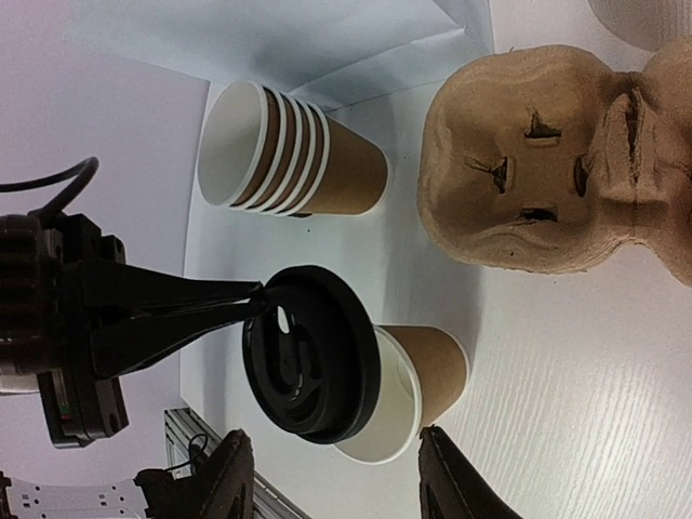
distance the open cup at (433, 368) to point (207, 149): 219mm.
depth of the open cup at (433, 368): 207mm.
lens-to-point (207, 149) distance: 260mm.
point (474, 88) observed depth: 169mm.
point (319, 280) depth from viewpoint: 164mm.
camera range to point (367, 332): 151mm.
point (435, 393) depth from viewpoint: 200mm.
sensor-to-point (310, 149) distance: 230mm.
